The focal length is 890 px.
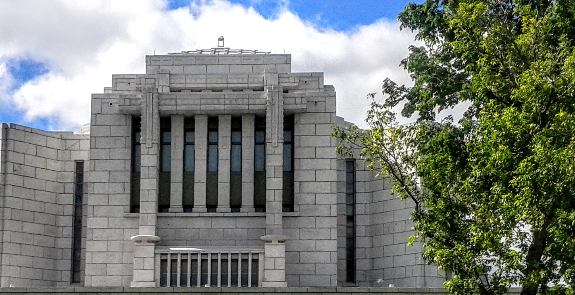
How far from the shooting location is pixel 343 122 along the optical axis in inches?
2009

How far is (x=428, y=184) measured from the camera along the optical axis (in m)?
21.8

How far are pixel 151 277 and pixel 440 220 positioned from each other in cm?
2494

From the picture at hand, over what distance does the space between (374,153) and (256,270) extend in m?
22.8

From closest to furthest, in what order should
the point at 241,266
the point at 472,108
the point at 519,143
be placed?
1. the point at 519,143
2. the point at 472,108
3. the point at 241,266

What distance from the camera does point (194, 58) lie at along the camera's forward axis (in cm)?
4982

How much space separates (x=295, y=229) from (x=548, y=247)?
25.8 metres

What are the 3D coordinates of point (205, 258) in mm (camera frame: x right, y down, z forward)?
(-4037, 5423, 43607)

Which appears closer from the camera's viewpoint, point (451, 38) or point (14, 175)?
point (451, 38)

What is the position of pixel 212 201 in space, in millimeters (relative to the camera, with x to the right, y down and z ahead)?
(-3919, 2834, 46410)

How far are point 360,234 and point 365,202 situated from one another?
1.77 m

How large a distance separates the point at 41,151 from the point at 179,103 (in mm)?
9049

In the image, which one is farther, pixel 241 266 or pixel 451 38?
pixel 241 266

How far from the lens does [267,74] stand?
1926 inches

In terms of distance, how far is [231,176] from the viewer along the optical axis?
46547 mm

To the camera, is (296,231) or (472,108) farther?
(296,231)

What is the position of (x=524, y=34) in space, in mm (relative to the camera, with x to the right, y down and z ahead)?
(5909, -2829, 22648)

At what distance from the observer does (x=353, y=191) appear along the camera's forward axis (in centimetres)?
4976

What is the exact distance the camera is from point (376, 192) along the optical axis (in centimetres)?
4886

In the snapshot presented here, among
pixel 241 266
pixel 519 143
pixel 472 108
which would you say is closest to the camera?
pixel 519 143

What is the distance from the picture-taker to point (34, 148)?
160 feet

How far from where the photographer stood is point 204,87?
161 feet

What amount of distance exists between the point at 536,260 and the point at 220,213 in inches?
1040
